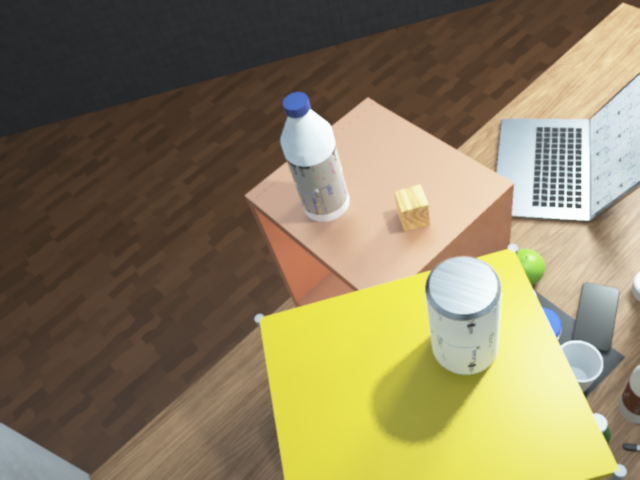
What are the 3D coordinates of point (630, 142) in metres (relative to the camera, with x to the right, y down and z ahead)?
(0.695, -0.218, 1.426)

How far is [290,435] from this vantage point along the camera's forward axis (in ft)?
2.09

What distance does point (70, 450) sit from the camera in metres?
2.35

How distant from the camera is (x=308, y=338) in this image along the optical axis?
0.70 meters

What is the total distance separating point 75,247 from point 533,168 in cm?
215.6

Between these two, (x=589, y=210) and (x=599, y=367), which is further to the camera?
(x=589, y=210)

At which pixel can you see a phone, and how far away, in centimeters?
(596, 316), 133.6 centimeters

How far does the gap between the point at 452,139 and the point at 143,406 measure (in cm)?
172.8

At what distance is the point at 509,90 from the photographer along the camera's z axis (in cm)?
298.1

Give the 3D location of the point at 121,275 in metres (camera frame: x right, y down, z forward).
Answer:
(-0.870, 0.156, 2.793)

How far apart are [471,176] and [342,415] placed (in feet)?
1.29

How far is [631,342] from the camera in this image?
4.261 feet

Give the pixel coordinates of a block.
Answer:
[412, 208]

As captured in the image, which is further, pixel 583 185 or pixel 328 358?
pixel 583 185

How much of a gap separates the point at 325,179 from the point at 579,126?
1085mm

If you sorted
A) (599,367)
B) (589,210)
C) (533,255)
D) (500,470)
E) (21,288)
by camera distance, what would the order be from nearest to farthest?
1. (500,470)
2. (599,367)
3. (533,255)
4. (589,210)
5. (21,288)

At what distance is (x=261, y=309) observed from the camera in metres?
2.55

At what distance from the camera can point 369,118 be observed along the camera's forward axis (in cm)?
96.9

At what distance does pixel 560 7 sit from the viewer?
127.96 inches
